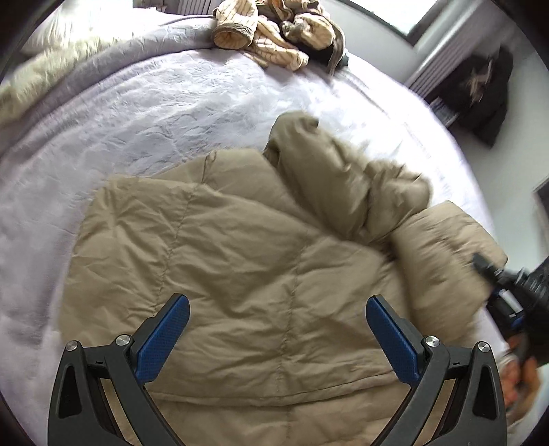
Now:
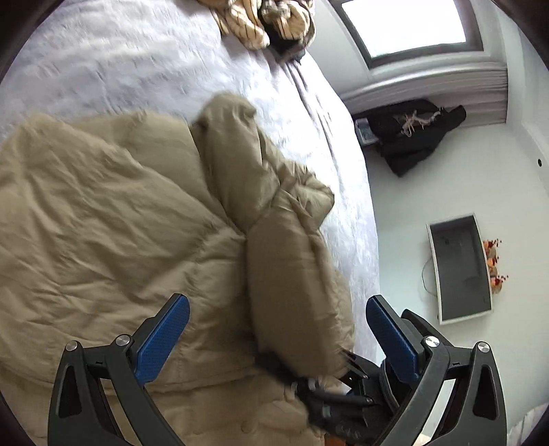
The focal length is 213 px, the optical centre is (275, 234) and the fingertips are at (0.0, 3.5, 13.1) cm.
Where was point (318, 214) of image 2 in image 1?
[418, 204]
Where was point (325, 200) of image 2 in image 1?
[420, 189]
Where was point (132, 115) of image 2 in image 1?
[205, 157]
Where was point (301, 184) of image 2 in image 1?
[392, 178]
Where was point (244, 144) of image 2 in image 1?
[316, 152]
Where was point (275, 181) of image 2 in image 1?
[363, 181]
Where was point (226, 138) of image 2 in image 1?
[297, 152]
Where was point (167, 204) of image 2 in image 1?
[254, 223]
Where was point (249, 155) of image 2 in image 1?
[325, 161]
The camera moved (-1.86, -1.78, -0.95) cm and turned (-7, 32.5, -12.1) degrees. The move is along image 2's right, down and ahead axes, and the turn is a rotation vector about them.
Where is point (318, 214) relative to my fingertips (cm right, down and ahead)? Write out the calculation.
In image 1: (418, 204)
Lens distortion: too large to triangulate
Estimated depth: about 29.6 cm
Right of the camera = (x - centre x) * depth / focal length = (318 - 275) * 29.6 / 213 = 6.0 cm
Down from the camera = (y - centre y) * depth / focal length = (214 - 234) * 29.6 / 213 = -2.8 cm
Offset = (right, down, depth) - fingertips = (6.0, -2.8, 29.6) - (0.0, 3.5, 13.1) = (6.0, -6.3, 16.5) cm
Between the fingers? no
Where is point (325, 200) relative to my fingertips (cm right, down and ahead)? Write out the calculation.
In image 1: (420, 189)
Lens distortion: too large to triangulate
Estimated depth: about 31.3 cm
Right of the camera: about 7.5 cm
Down from the camera: about -5.0 cm
Offset = (right, down, depth) - fingertips = (7.5, -5.0, 31.3) - (0.0, 3.5, 13.1) = (7.5, -8.5, 18.2) cm
Between the fingers? no
